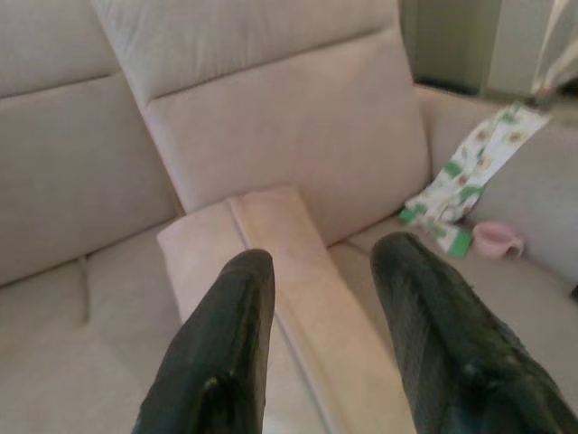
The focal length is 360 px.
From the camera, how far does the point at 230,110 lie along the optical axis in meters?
0.66

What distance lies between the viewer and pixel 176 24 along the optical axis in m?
0.58

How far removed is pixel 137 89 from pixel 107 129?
1.007 feet

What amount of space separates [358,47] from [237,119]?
323mm

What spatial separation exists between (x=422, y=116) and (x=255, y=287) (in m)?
0.88

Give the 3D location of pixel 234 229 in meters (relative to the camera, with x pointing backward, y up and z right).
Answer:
(-0.624, -0.015, -0.094)

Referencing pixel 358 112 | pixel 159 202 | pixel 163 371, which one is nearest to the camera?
pixel 163 371

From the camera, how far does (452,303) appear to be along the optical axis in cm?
6.6

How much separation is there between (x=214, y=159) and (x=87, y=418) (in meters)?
0.47

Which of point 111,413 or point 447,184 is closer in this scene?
point 111,413

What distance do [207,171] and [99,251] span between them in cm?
47.6

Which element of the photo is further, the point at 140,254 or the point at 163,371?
the point at 140,254

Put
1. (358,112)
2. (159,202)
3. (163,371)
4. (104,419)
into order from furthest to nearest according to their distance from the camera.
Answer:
1. (159,202)
2. (358,112)
3. (104,419)
4. (163,371)

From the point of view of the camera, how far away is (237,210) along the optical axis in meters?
0.66

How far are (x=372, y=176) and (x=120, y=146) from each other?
61.1cm

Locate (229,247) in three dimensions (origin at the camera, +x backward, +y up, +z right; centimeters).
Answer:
(-59.3, -4.4, -9.7)

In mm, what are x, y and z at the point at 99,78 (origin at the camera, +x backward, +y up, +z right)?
(-844, 336, -447)

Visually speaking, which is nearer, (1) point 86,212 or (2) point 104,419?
(2) point 104,419

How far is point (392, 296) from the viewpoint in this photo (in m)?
0.09

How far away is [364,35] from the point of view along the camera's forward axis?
0.78 m

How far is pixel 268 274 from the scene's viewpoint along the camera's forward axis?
89 mm

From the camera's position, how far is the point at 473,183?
79.7 centimetres

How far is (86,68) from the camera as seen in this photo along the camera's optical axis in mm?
824
